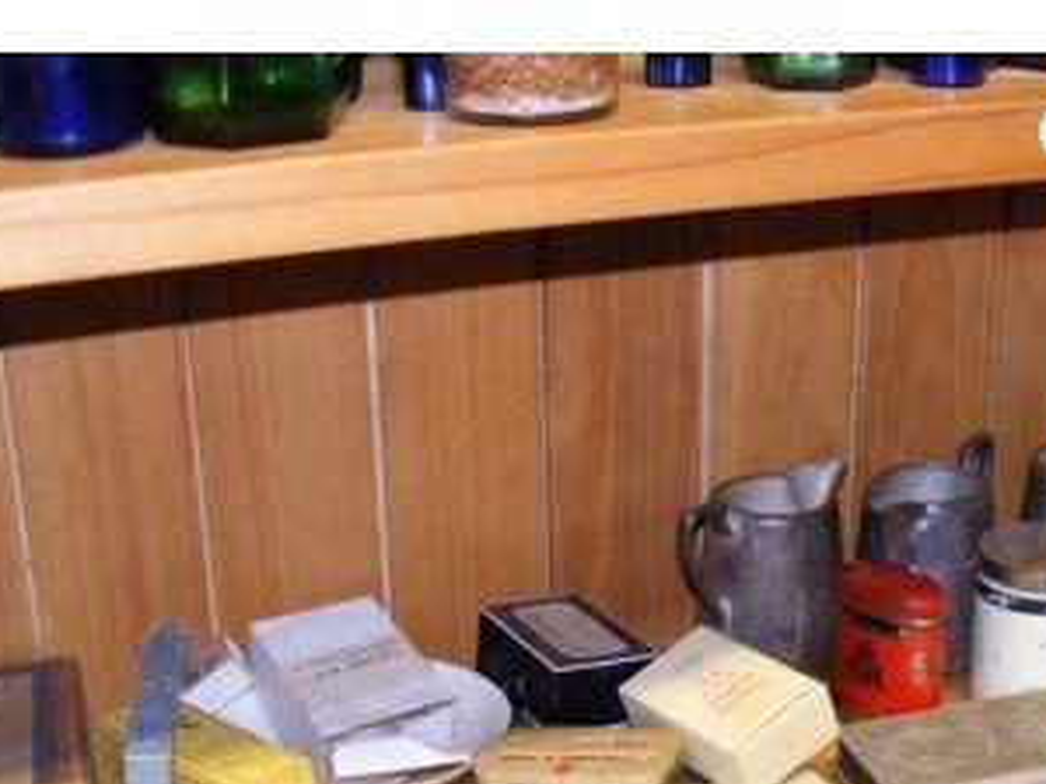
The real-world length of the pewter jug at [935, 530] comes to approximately 3.5 inches.
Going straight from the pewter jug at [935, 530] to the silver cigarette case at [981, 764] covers 5.0 inches.
